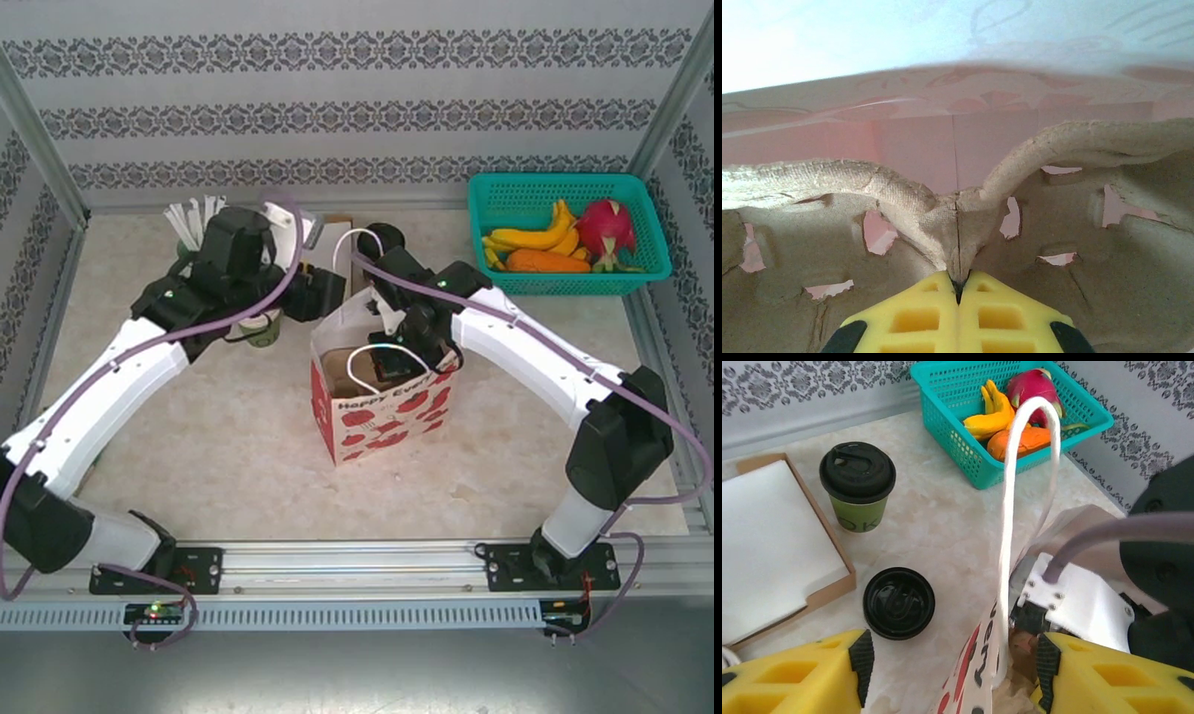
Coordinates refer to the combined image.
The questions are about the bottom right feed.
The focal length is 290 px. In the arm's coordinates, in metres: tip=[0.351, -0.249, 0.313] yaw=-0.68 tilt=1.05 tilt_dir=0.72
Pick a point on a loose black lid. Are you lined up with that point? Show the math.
Loose black lid: at (899, 602)
Where the gripper would land if it went straight down: (883, 702)
Gap right in the picture: about 0.005 m
Gap up in the picture: about 0.113 m
Picture right, in the arm's axes = (cos(yaw), sin(yaw)) = (cos(-0.68), sin(-0.68)) = (0.778, -0.629)
Picture up, in the arm's axes = (-sin(yaw), cos(yaw)) = (0.629, 0.778)
Move = gap right * picture right + gap up * picture up = 0.005 * (0.778, -0.629) + 0.113 * (0.629, 0.778) = (0.075, 0.085) m
Target = tip + move = (0.351, -0.249) + (0.075, 0.085) = (0.426, -0.164) m
Distance to move = sqrt(0.075^2 + 0.085^2) = 0.113 m
Lined up (within 0.02 m)? 0.113 >= 0.02, so no
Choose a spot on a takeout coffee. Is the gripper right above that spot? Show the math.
Takeout coffee: at (857, 486)
Where the gripper would land if it went straight down: (883, 702)
Gap right in the picture: about -0.064 m
Gap up in the picture: about 0.204 m
Picture right, in the arm's axes = (cos(yaw), sin(yaw)) = (cos(-0.68), sin(-0.68)) = (0.778, -0.629)
Picture up, in the arm's axes = (-sin(yaw), cos(yaw)) = (0.629, 0.778)
Move = gap right * picture right + gap up * picture up = -0.064 * (0.778, -0.629) + 0.204 * (0.629, 0.778) = (0.079, 0.199) m
Target = tip + move = (0.351, -0.249) + (0.079, 0.199) = (0.430, -0.050) m
Distance to move = sqrt(0.079^2 + 0.199^2) = 0.214 m
Lined up (within 0.02 m)? 0.214 >= 0.02, so no
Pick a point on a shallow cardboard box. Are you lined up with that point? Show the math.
Shallow cardboard box: at (827, 527)
Where the gripper would land if it went straight down: (883, 702)
Gap right in the picture: about -0.100 m
Gap up in the picture: about 0.195 m
Picture right, in the arm's axes = (cos(yaw), sin(yaw)) = (cos(-0.68), sin(-0.68)) = (0.778, -0.629)
Picture up, in the arm's axes = (-sin(yaw), cos(yaw)) = (0.629, 0.778)
Move = gap right * picture right + gap up * picture up = -0.100 * (0.778, -0.629) + 0.195 * (0.629, 0.778) = (0.045, 0.215) m
Target = tip + move = (0.351, -0.249) + (0.045, 0.215) = (0.396, -0.034) m
Distance to move = sqrt(0.045^2 + 0.215^2) = 0.220 m
Lined up (within 0.02 m)? 0.220 >= 0.02, so no
